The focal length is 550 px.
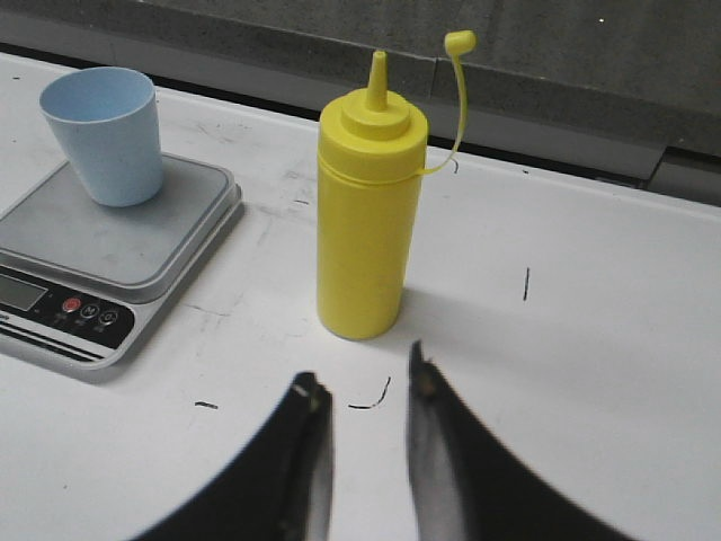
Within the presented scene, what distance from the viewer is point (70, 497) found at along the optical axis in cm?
31.5

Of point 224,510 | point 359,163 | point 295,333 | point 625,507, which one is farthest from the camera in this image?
point 295,333

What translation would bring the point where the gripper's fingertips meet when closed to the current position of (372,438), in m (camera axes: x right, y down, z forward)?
(0.007, 0.083, 0.235)

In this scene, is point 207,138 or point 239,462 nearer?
point 239,462

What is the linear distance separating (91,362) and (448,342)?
24.2cm

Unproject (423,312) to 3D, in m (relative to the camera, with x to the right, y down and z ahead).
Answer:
(0.051, 0.043, 0.427)

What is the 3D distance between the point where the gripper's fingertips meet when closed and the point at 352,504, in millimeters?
235

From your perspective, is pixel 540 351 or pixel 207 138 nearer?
pixel 540 351

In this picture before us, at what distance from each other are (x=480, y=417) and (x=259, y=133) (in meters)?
0.366

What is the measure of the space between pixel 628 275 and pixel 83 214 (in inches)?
17.27

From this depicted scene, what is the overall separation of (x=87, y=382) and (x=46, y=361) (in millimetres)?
31

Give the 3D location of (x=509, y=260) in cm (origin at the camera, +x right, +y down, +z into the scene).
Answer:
(13.0, 0.3, 47.3)

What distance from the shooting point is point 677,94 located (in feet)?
1.628

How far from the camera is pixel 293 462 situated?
0.078m

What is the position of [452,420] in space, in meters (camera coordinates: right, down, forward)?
(0.015, 0.026, 0.088)

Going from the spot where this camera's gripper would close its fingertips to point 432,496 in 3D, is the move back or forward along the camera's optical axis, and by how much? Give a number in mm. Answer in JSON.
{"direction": "back", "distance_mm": 24}

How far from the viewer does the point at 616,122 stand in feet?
1.662

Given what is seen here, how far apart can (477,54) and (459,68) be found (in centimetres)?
28.4

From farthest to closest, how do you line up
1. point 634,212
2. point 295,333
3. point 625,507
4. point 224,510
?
point 634,212
point 295,333
point 625,507
point 224,510

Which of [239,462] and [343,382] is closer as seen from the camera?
[239,462]

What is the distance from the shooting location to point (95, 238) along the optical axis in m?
0.406

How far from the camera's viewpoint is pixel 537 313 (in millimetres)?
434

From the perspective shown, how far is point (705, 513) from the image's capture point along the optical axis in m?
0.331

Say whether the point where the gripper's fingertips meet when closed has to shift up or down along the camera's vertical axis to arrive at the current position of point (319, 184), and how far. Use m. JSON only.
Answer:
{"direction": "up", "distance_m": 0.075}

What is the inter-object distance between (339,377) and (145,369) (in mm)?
130

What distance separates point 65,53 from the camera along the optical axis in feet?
2.144

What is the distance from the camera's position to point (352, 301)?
0.373m
